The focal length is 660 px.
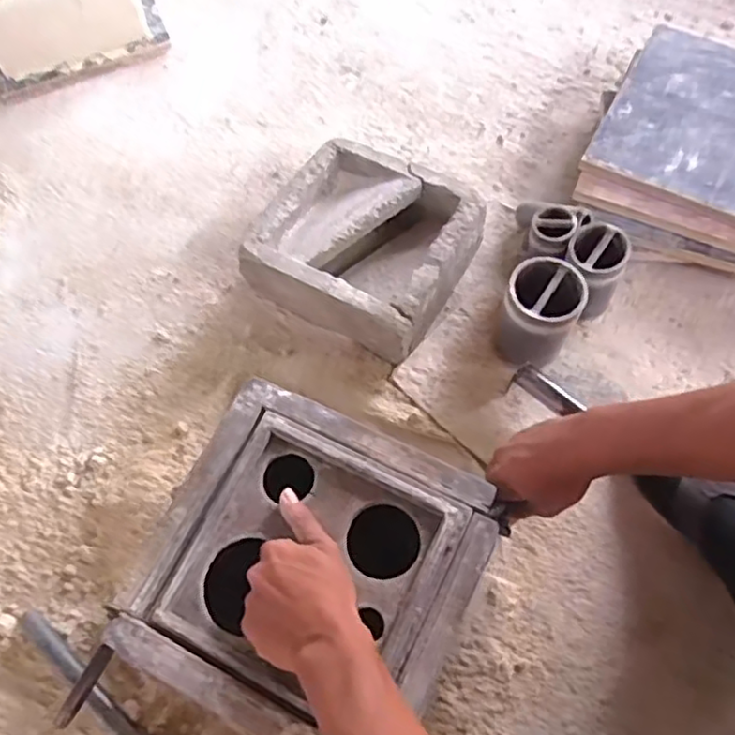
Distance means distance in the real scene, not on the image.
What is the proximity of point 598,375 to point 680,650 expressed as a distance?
27.9 cm

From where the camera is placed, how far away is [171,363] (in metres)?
0.734

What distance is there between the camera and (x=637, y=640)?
61.2 centimetres

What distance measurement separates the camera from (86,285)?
30.68 inches

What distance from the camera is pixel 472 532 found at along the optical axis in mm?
532

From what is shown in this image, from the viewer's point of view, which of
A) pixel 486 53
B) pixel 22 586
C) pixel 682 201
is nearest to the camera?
pixel 22 586

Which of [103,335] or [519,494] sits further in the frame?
[103,335]

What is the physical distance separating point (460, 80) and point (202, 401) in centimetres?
55.8

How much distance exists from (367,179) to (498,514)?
1.296ft

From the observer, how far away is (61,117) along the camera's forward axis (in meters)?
0.854

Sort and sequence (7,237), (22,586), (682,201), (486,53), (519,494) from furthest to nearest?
(486,53)
(7,237)
(682,201)
(22,586)
(519,494)

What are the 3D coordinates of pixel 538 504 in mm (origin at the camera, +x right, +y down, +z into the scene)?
(144, 116, 554)

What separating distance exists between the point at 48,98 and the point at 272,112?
0.294 meters

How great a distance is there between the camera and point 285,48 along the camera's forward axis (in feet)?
2.982

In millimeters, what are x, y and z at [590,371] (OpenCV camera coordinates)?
(245, 5, 721)

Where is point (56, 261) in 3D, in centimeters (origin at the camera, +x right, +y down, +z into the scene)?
(-37.6, -12.9, 79.4)

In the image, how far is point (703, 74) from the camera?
77.9 cm

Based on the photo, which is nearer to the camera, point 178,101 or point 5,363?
point 5,363

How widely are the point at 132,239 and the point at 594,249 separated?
1.763 feet

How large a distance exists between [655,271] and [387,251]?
12.33 inches

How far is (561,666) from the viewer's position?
0.602m

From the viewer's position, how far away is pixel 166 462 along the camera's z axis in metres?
0.661

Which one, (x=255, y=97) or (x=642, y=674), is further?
(x=255, y=97)
